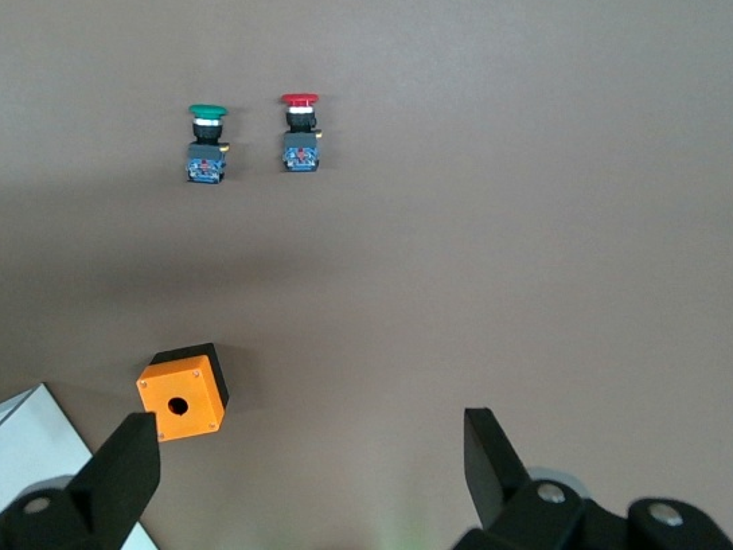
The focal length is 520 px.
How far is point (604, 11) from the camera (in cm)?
53.0
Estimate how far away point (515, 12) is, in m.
0.528
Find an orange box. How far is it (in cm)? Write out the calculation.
Position in the image: (183, 387)
Endpoints: (174, 349), (191, 435)
Apparent span = sqrt((191 - 174)^2 + (435 - 349)^2) = 88 px
Actual span: about 9.8 cm
Distance from the camera = focal length * actual span / apparent span = 520 * 9.8 / 88 = 57.9 cm
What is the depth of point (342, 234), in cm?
58.1
